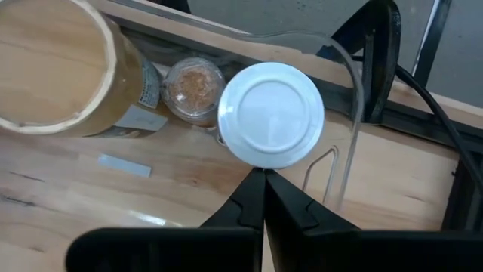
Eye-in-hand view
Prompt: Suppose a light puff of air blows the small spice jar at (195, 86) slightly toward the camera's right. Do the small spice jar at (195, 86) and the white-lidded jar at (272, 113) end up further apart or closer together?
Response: closer together

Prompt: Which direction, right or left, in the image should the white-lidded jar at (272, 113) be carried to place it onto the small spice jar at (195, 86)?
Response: left

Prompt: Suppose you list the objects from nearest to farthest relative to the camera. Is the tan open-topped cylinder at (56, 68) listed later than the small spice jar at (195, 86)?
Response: no

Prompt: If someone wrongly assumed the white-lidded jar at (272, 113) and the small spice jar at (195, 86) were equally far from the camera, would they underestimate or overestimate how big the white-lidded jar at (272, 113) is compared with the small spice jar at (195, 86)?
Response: overestimate

